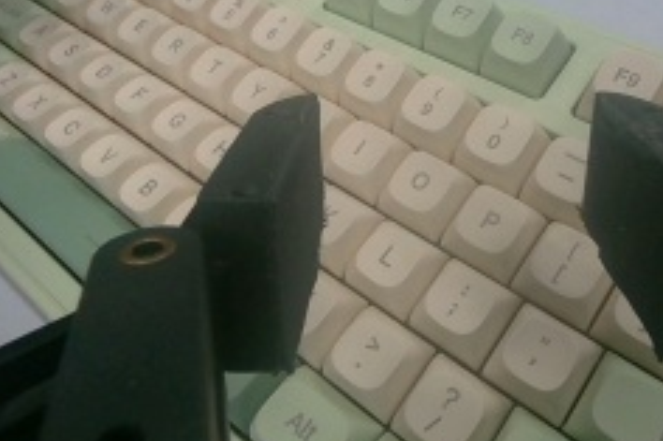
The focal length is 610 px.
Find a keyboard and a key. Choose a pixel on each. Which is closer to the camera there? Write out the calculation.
Keyboard: pixel (192, 9), depth ≈ 19.2 cm
Key: pixel (543, 360), depth ≈ 11.7 cm
Compare the depths: 11.7 < 19.2
Closer to the camera: key
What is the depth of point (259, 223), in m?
0.07
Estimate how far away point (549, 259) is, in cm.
12.8
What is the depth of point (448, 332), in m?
0.12
